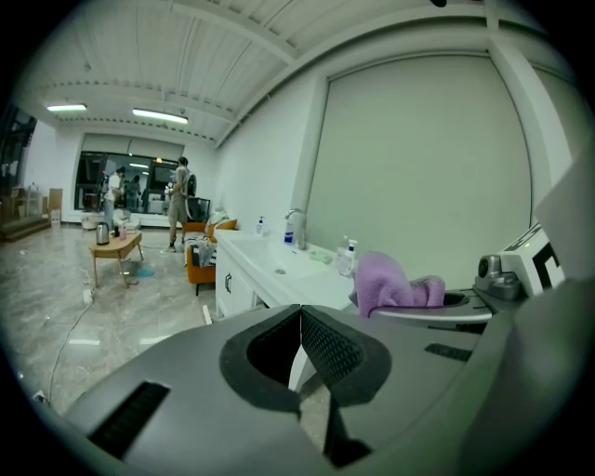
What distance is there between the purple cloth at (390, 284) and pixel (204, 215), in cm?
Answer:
about 442.2 cm
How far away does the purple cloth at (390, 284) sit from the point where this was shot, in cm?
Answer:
about 11.6 cm
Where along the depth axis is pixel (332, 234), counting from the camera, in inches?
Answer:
about 40.8 in
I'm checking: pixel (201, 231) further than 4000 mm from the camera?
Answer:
no
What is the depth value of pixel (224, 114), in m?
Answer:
about 2.076 m
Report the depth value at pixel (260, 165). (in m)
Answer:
about 1.530 m
